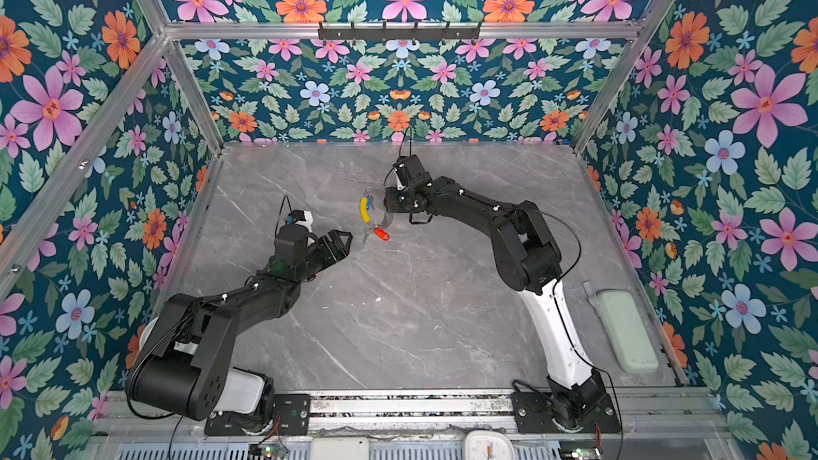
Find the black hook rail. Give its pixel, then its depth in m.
(416, 34), 0.934 m
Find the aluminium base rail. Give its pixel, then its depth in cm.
(330, 415), 76.7 cm
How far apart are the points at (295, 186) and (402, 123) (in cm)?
39.0
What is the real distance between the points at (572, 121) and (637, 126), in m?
0.224
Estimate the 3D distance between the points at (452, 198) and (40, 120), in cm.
73.3
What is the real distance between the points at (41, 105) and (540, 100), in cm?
117.7
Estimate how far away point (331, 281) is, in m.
0.939
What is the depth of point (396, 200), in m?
0.964
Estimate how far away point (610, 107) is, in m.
1.113
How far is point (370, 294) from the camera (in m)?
0.919
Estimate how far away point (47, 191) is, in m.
0.622
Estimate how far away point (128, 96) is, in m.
0.811
